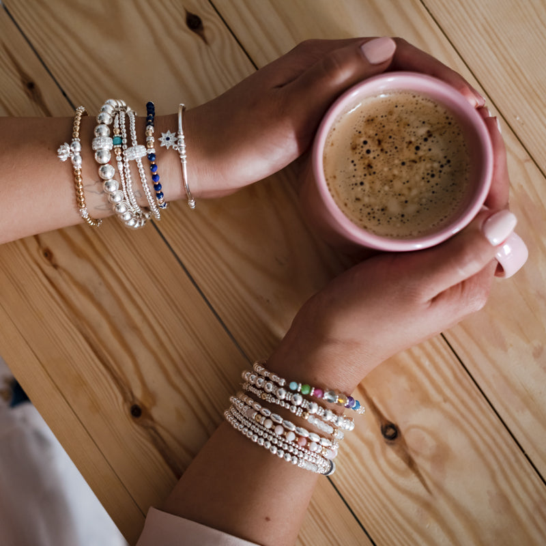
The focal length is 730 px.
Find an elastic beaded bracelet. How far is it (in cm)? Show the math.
Location: (108, 168)
Opposite edges: (103, 104), (126, 226)
Size in pixels = √((126 - 103)² + (226 - 104)²) = 124 px
Actual size ≈ 6.4 cm
Depth = focal length × actual size / size in pixels = 730 × 6.4 / 124 = 37.7 cm
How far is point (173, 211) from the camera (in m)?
0.422
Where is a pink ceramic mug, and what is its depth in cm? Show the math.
Location: (360, 235)
Opposite edges: (310, 221), (480, 117)
Size in pixels = √((480 - 310)² + (221 - 117)²) = 199 px
Actual size ≈ 9.5 cm
Depth = focal length × actual size / size in pixels = 730 × 9.5 / 199 = 34.8 cm
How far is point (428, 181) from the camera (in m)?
0.359
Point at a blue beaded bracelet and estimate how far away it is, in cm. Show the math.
Location: (153, 153)
Opposite edges: (147, 103), (160, 207)
Size in pixels = √((160 - 147)² + (207 - 103)²) = 105 px
Actual size ≈ 5.4 cm
Depth = focal length × actual size / size in pixels = 730 × 5.4 / 105 = 37.5 cm
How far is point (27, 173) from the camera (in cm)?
37.8
